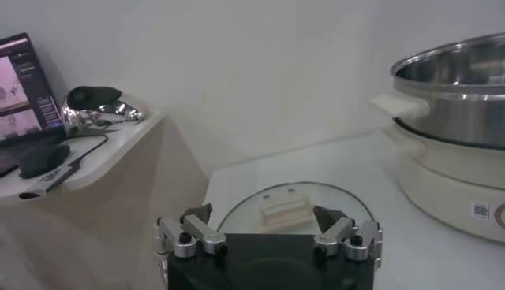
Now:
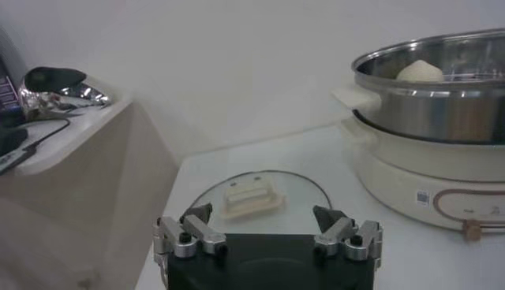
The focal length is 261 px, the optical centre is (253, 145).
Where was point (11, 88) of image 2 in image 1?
[54, 107]
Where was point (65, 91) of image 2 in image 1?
[102, 108]
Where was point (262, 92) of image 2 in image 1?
[291, 102]
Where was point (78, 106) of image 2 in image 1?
[113, 122]
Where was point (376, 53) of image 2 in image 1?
[416, 58]
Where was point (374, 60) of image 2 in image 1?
[414, 64]
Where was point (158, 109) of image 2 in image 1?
[189, 122]
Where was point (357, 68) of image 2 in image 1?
[397, 74]
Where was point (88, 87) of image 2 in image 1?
[123, 104]
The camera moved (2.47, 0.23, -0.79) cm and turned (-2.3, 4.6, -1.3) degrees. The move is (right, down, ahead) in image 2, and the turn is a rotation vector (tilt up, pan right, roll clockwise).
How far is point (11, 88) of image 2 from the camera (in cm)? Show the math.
Match in image 1: (54, 107)
Lens distortion: small
Without the rotation = (54, 107) rotated by (2.3, -4.6, 1.3) degrees = (18, 88)
Parallax in x = 18 - 11 = 7 px, too small to triangulate
Estimated depth ~ 62.1 cm
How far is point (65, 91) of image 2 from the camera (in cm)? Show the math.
Match in image 1: (102, 108)
Lens distortion: small
Without the rotation = (102, 108) rotated by (2.3, -4.6, 1.3) degrees = (72, 91)
Parallax in x = 72 - 65 = 7 px, too small to triangulate
Estimated depth ~ 58.3 cm
